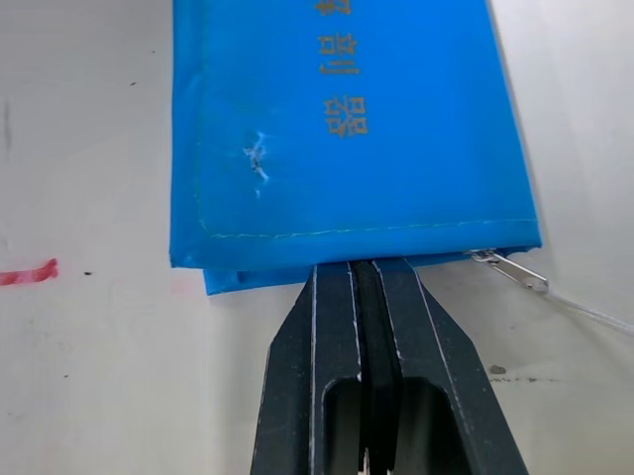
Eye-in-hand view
Distance from the surface at (440, 178) to the surface at (494, 199)? -> roughly 1.4 cm
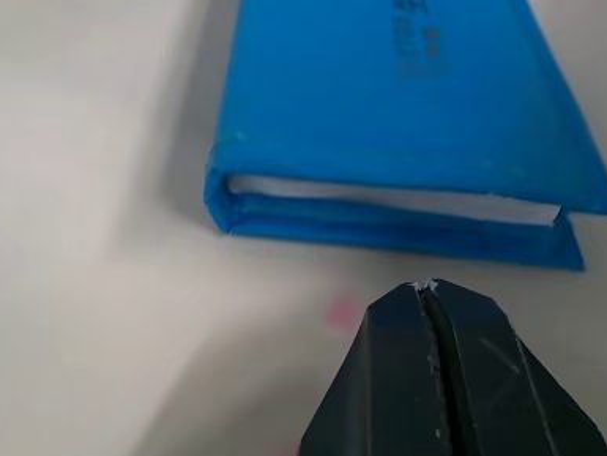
Distance from the surface at (268, 382) to the surface at (312, 183)? -> roughly 3.9 cm
